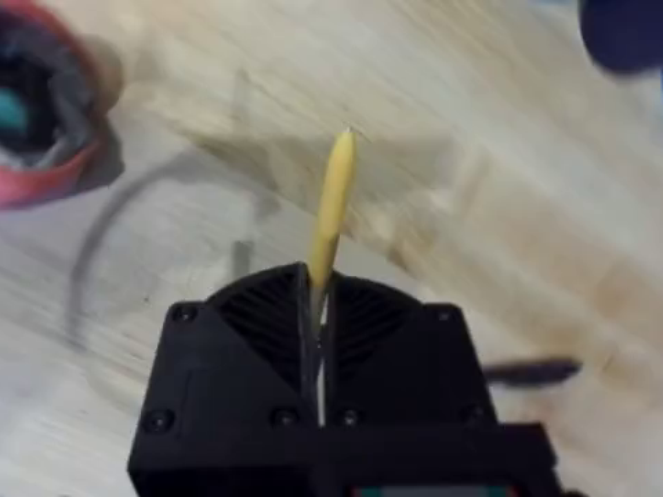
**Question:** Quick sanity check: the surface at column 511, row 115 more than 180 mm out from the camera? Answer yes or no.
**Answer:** Yes.

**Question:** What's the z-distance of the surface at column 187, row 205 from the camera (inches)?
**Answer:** 11 in.

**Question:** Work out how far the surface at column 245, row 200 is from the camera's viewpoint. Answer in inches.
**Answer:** 12 in.

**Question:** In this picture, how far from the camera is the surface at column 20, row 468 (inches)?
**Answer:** 11 in.

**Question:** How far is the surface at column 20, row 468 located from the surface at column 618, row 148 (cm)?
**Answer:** 42 cm.

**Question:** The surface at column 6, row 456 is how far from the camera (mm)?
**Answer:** 281 mm.

